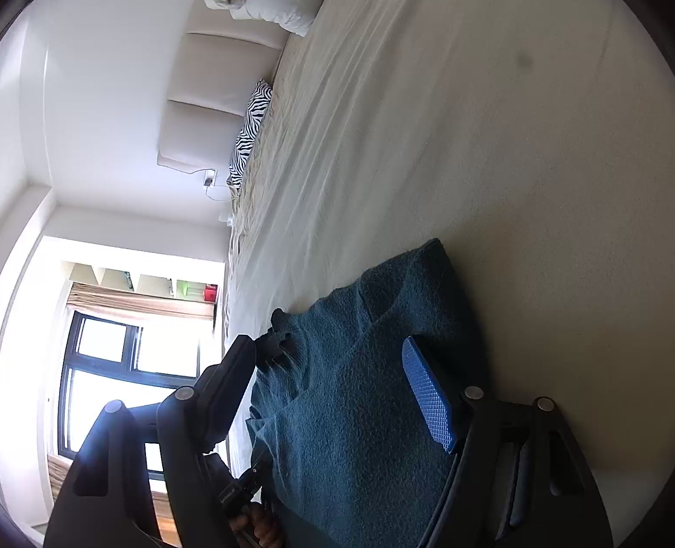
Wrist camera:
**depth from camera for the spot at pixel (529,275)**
Approx. 9 cm

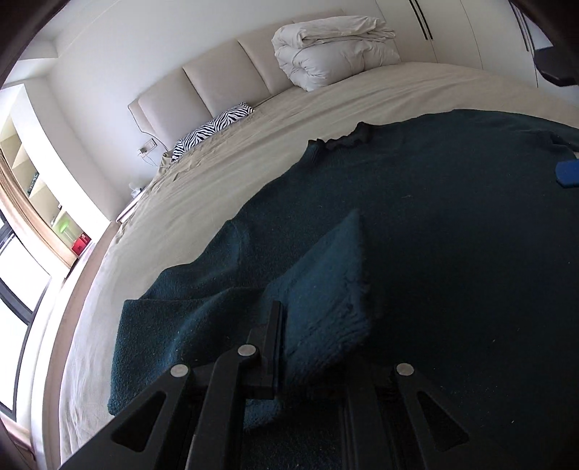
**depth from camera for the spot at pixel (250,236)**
Approx. 21 cm

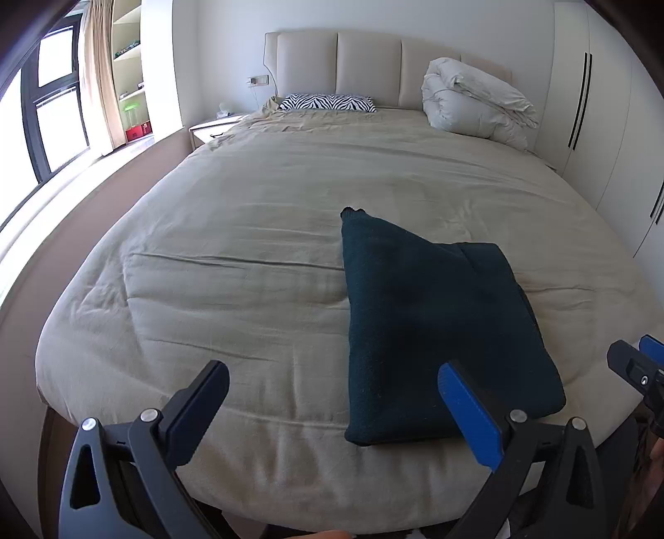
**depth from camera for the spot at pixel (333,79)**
Approx. 132 cm

